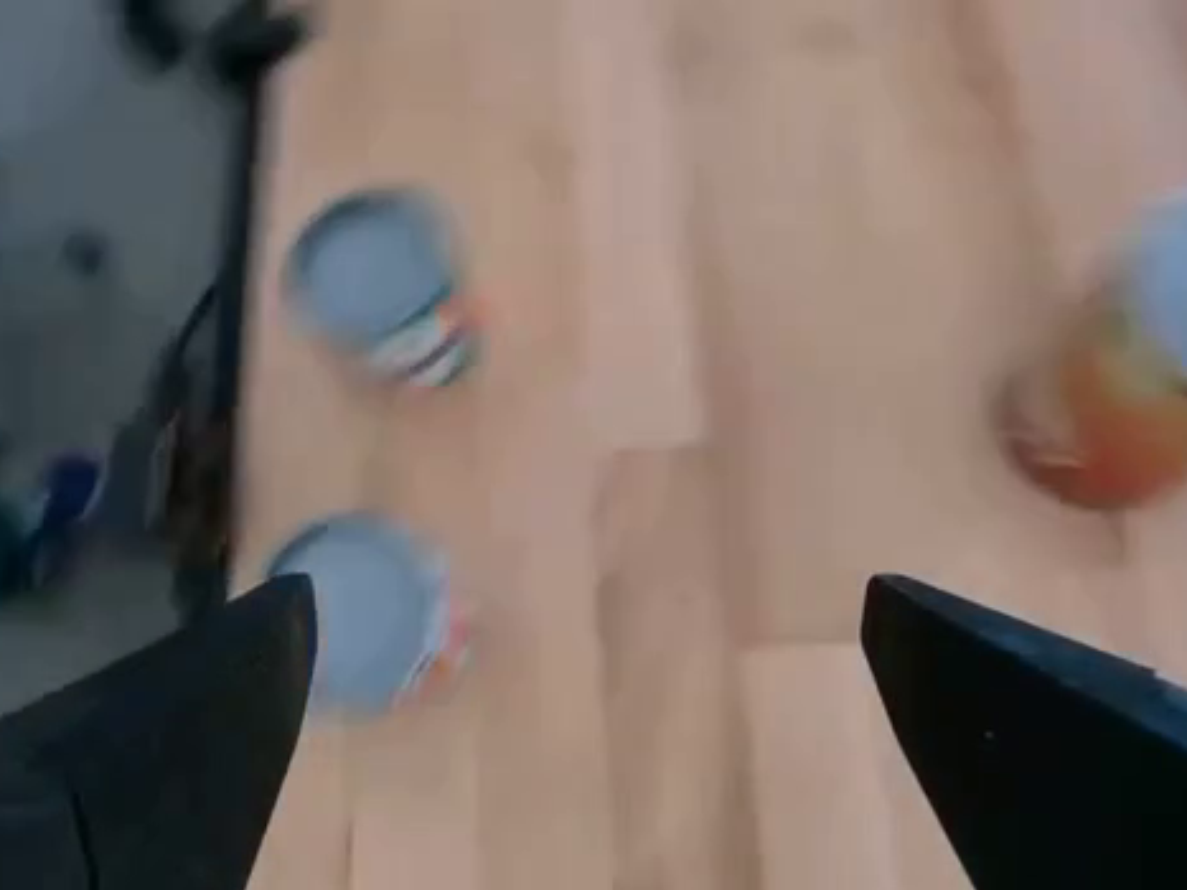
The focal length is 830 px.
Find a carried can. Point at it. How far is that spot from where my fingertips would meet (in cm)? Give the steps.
Where the fingertips would meet: pixel (601, 603), depth ≈ 10.9 cm
Carried can: pixel (392, 626), depth ≈ 26.3 cm
Ahead = object depth - fingertip depth = 26.3 - 10.9 = 15.4 cm
Right of the fingertips ≈ -5.2 cm
Down from the fingertips ≈ 3.4 cm
Straight-line distance = √(ahead² + right² + down²) = √(15.4² + (-5.2)² + 3.4²) = 16.6 cm
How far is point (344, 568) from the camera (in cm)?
27.1
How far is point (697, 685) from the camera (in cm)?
29.1
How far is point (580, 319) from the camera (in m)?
0.344
